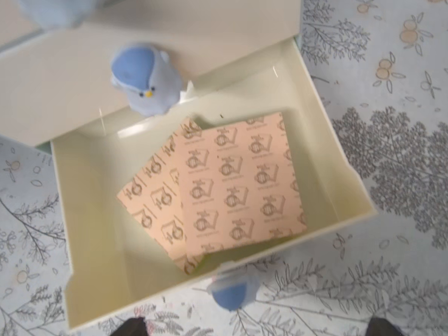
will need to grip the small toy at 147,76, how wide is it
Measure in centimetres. 2.4 cm
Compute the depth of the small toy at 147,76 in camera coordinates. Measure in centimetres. 11.2 cm
